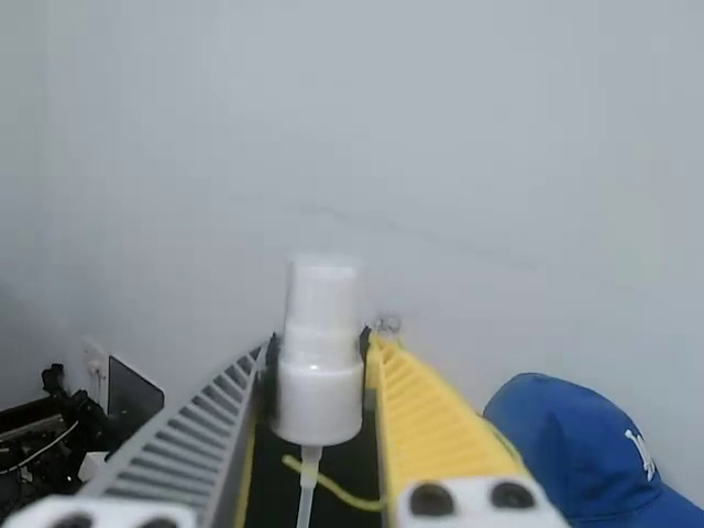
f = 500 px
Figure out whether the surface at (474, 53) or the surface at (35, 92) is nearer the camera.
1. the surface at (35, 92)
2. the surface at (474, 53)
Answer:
2.
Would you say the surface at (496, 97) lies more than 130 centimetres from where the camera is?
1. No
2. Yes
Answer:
1.
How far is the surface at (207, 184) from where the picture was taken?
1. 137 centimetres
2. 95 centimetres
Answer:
2.
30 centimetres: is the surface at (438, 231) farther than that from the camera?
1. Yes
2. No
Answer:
1.
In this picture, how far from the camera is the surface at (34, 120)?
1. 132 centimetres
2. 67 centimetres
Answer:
1.
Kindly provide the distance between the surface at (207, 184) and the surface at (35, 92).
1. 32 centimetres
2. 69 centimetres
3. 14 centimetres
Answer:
2.
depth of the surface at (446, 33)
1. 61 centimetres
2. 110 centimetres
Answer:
1.
